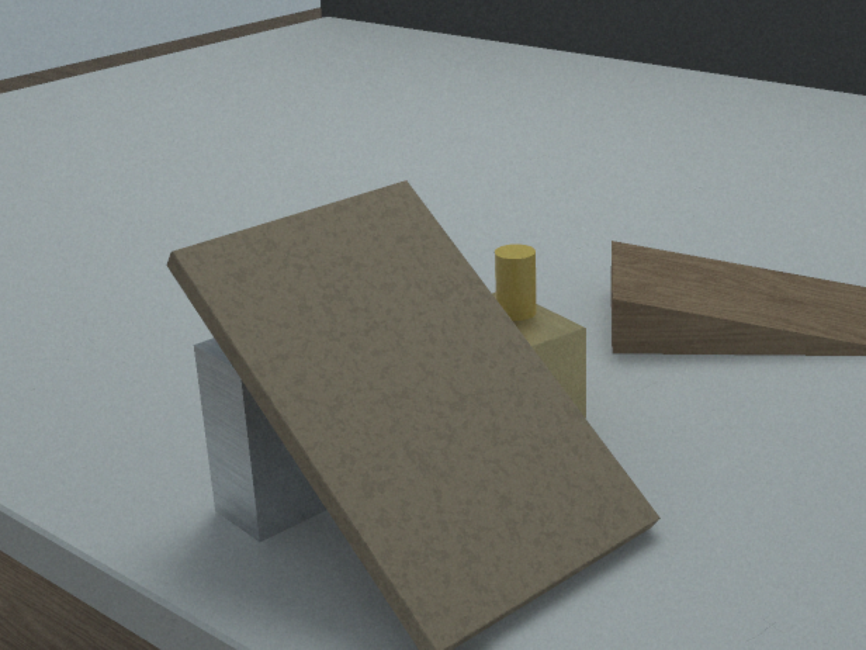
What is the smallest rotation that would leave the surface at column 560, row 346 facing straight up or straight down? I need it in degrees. about 90°
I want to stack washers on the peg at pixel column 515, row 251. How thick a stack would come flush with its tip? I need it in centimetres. about 3.5 cm
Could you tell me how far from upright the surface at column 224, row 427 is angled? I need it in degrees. about 0°
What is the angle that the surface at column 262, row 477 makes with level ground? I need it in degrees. about 90°
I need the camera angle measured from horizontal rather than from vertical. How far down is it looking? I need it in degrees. about 24°
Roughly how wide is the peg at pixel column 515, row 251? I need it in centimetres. about 2.1 cm
